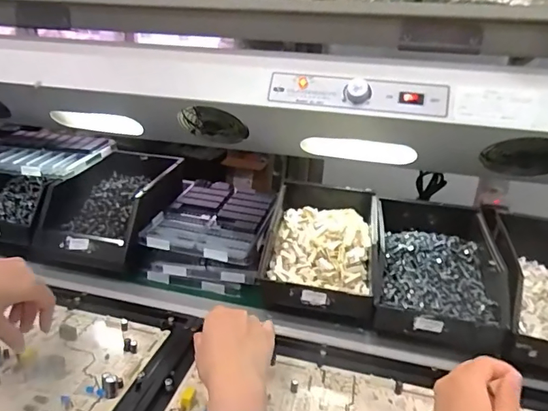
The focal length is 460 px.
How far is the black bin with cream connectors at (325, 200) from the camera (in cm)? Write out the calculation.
Edge pixels: (318, 184), (318, 315)
Actual size ≈ 19.7 cm
Apparent size = 315 - 184 = 131 px
Distance = focal length · actual size / apparent size = 460 · 19.7 / 131 = 69.2 cm
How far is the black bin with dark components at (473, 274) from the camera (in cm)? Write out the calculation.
Edge pixels: (441, 204), (442, 346)
Actual size ≈ 20.1 cm
Apparent size = √((442 - 441)² + (346 - 204)²) = 142 px
Distance = focal length · actual size / apparent size = 460 · 20.1 / 142 = 65.1 cm
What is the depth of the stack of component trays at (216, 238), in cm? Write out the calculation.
Edge pixels: (139, 232), (259, 261)
Actual size ≈ 20.3 cm
Apparent size = √((259 - 139)² + (261 - 232)²) = 123 px
Distance = focal length · actual size / apparent size = 460 · 20.3 / 123 = 75.9 cm
